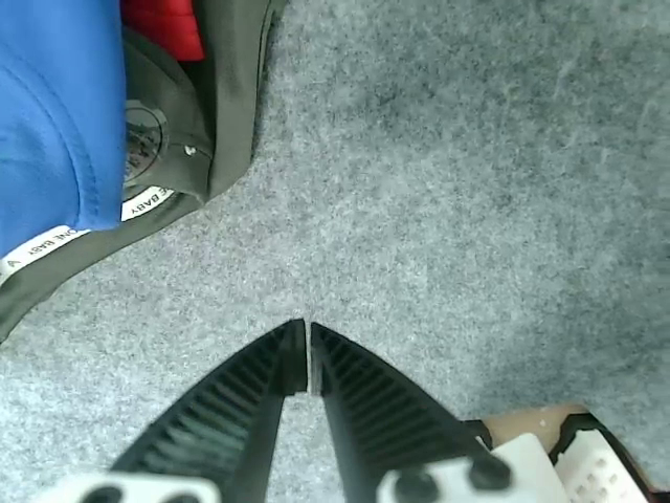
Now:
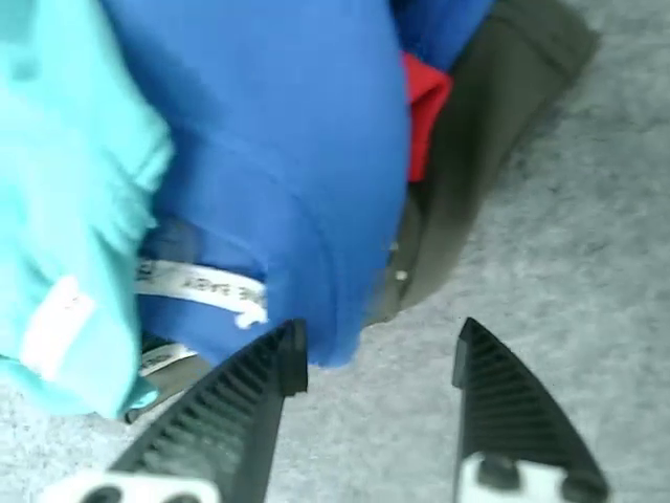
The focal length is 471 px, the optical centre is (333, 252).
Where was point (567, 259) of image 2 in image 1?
[364, 116]
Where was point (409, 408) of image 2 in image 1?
[258, 290]
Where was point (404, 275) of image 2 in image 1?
[193, 151]
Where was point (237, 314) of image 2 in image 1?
out of view
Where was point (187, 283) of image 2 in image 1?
out of view
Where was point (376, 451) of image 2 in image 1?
[238, 338]
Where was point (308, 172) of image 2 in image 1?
[0, 33]
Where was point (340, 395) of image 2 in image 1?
[193, 292]
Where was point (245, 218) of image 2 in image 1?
out of view
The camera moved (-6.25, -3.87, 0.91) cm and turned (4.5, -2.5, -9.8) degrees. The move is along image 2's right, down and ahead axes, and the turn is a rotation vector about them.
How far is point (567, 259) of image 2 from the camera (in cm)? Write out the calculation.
Match in image 1: (364, 116)
Lens distortion: small
Corrected for the turn = (364, 116) rotated by (-4.5, 2.5, 9.8) degrees = (403, 163)
Parallax in x = 403 - 567 = -164 px
Pixels from centre = 403 - 333 = 70 px
Depth = (focal length * move right - pixels from centre * move ahead) / parallax = (471 * (-6.25) - 70 * 0.91) / (-164) = (-2943.75 - 63.7) / (-164) = -3007.45 / (-164) = 18.3 cm
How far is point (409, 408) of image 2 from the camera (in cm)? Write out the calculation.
Match in image 1: (258, 290)
Lens distortion: small
Corrected for the turn = (258, 290) rotated by (-4.5, 2.5, 9.8) degrees = (270, 315)
Parallax in x = 270 - 409 = -139 px
Pixels from centre = 270 - 333 = -63 px
Depth = (focal length * move right - pixels from centre * move ahead) / parallax = (471 * (-6.25) - (-63) * 0.91) / (-139) = (-2943.75 - (-57.33)) / (-139) = -2886.42 / (-139) = 20.8 cm
